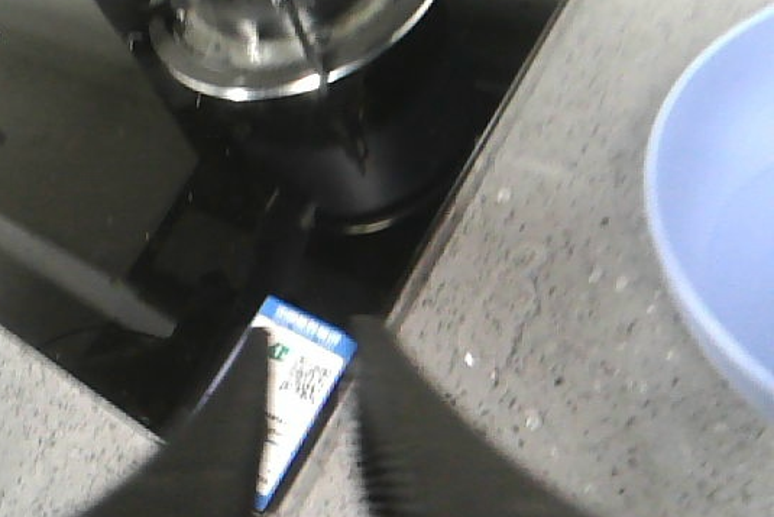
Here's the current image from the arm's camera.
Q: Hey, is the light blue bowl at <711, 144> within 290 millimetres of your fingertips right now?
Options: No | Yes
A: Yes
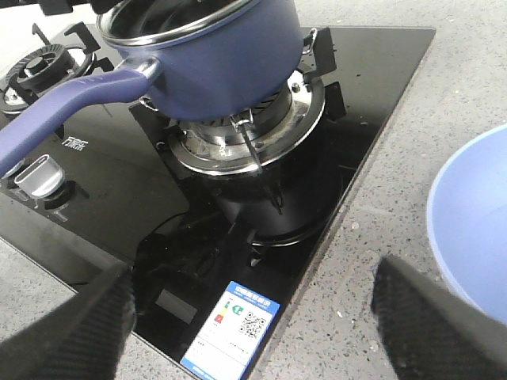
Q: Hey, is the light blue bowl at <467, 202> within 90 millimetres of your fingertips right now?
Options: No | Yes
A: No
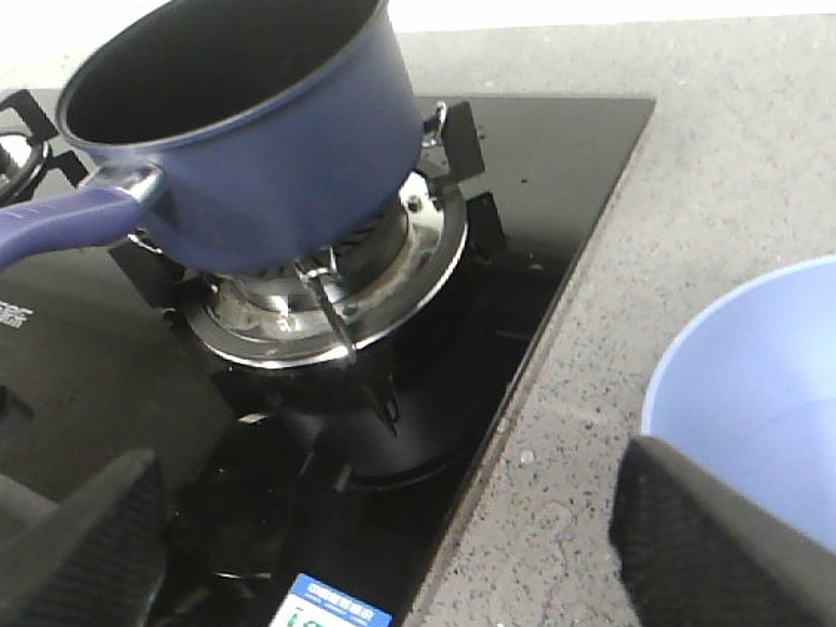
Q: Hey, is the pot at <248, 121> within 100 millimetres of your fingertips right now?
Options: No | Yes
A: No
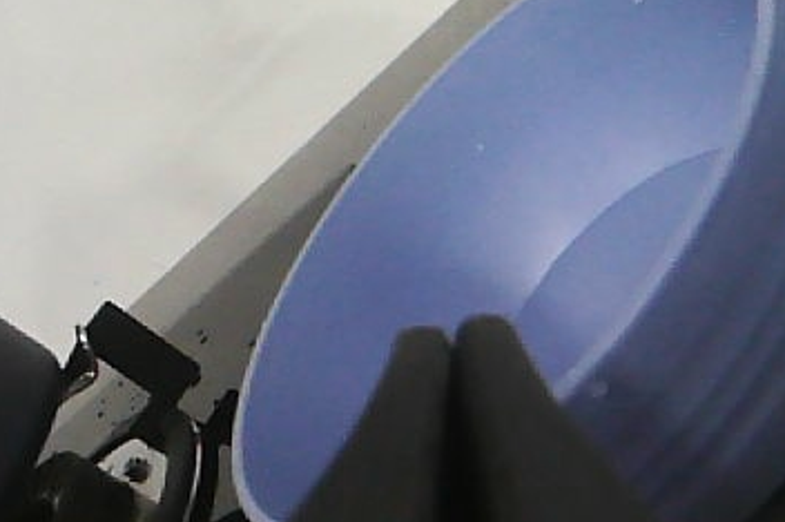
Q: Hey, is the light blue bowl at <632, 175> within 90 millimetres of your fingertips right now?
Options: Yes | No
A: No
